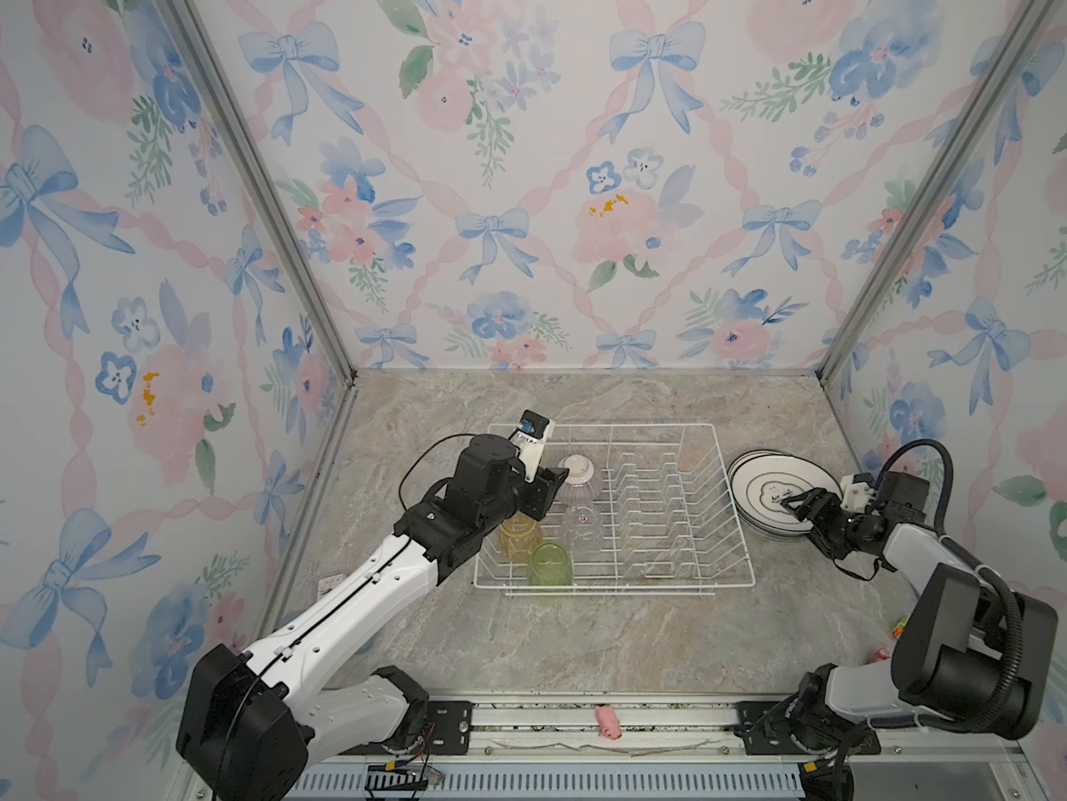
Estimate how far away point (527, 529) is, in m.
0.85
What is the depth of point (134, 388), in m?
0.62
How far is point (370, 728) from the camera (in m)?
0.60
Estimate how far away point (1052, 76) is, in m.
0.70
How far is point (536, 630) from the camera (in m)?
0.85
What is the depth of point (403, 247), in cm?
100.8
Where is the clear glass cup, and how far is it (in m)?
(582, 524), 0.854 m
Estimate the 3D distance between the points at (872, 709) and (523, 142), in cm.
95.7
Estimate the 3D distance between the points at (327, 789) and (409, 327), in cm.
87.4
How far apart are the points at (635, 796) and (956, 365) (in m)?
0.87
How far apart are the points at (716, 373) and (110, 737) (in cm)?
124.4
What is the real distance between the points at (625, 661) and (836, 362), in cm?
86.5
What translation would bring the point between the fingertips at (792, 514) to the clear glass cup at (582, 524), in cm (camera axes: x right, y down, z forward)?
-39.0, 0.4, -6.6
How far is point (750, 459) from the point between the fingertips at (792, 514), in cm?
14.6
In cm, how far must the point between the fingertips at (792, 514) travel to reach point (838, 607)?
17.0
